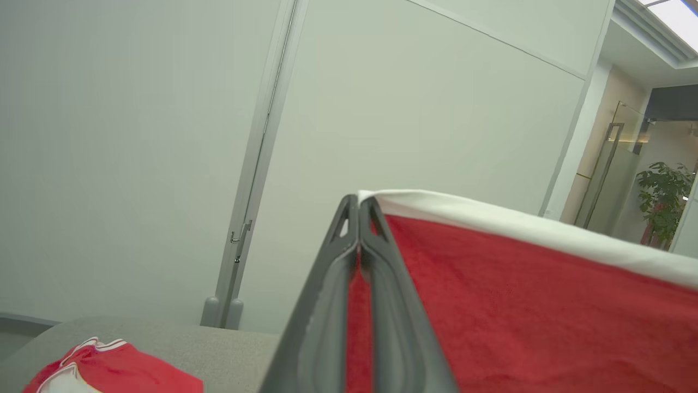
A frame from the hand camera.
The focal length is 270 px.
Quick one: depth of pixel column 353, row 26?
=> Roughly 0.686 m.
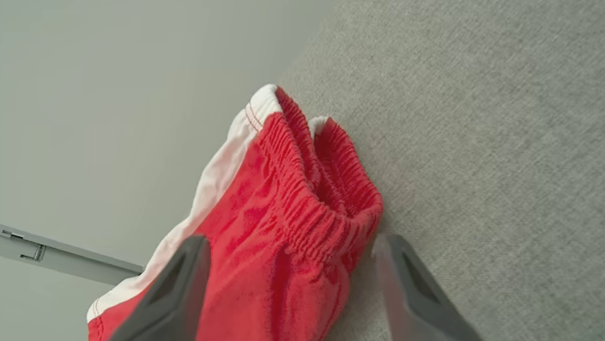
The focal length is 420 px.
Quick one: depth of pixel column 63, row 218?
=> Roughly 0.696 m.
